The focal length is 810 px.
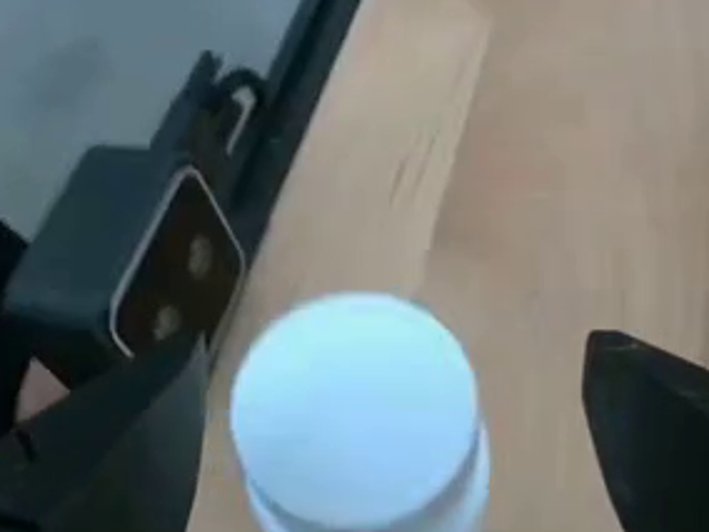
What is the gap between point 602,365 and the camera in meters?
0.101

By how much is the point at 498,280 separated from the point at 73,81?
4.686ft

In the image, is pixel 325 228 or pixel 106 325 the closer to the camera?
pixel 106 325

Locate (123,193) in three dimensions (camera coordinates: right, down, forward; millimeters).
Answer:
(-48, -15, 164)

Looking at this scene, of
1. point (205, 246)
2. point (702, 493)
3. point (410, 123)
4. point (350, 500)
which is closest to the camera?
point (702, 493)

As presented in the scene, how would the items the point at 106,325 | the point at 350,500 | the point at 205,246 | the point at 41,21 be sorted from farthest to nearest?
1. the point at 41,21
2. the point at 205,246
3. the point at 106,325
4. the point at 350,500

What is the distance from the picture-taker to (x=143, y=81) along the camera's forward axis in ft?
4.752

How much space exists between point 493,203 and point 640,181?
3.9 cm

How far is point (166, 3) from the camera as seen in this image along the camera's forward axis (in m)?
1.563

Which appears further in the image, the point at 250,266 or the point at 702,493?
the point at 250,266

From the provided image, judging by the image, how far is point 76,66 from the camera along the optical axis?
1490 millimetres

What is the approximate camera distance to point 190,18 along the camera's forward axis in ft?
5.022

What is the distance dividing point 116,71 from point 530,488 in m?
1.439

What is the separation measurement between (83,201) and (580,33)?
15.9 cm

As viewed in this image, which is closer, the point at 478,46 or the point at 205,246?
the point at 205,246

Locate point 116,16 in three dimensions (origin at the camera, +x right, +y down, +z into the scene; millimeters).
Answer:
(-476, -497, 1560)

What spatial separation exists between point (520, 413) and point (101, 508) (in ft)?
0.429

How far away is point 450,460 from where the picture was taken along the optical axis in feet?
0.364

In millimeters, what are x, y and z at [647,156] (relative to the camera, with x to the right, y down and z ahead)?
(78, -30, 218)

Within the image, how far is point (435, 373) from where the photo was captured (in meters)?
0.116

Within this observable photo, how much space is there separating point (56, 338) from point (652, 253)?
5.55 inches

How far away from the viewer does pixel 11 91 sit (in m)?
1.476

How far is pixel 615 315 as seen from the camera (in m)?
0.195
